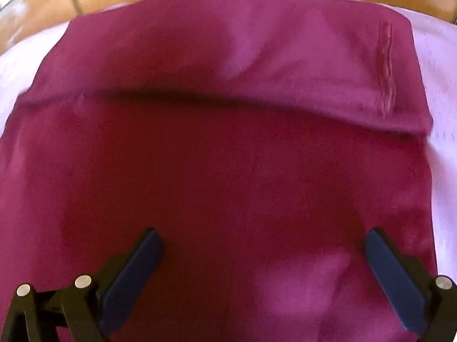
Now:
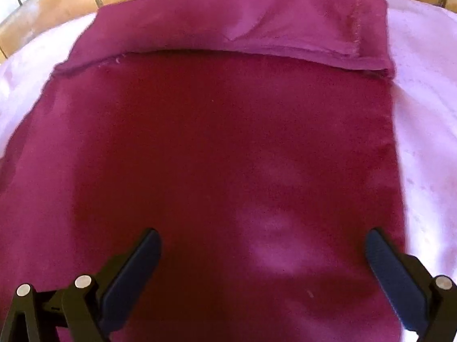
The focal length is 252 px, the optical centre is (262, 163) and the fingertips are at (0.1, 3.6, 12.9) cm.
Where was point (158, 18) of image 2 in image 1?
[133, 39]
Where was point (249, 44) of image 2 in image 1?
[250, 90]
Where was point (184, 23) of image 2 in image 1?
[163, 50]
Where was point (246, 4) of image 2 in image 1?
[242, 26]
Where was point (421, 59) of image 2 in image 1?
[450, 102]
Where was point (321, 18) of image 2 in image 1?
[343, 52]
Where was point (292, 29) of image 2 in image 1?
[305, 67]
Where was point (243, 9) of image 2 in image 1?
[239, 33]
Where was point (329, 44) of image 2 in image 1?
[356, 93]
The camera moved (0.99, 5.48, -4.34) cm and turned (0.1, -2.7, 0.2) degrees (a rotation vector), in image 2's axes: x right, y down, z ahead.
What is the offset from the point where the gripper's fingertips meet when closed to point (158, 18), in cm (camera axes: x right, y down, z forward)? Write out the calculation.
Match in image 1: (133, 39)
Lens distortion: too large to triangulate
Depth by eye: about 23.3 cm
Right of the camera: about -11.7 cm
Down from the camera: about -16.5 cm
From the fingertips = (right, down, depth) - fingertips = (-11.7, -16.5, 23.3) - (0.1, 3.6, 12.9) = (-11.8, -20.1, 10.4) cm
Is that point where the fingertips would close? no
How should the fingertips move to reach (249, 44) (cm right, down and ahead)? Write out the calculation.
Match in image 1: (250, 90)
Lens distortion: too large to triangulate
Depth by eye: about 19.3 cm
Right of the camera: about -1.1 cm
Down from the camera: about -9.9 cm
From the fingertips = (right, down, depth) - fingertips = (-1.1, -9.9, 19.3) - (0.1, 3.6, 12.9) = (-1.2, -13.5, 6.4) cm
Is that point where the fingertips would close? no
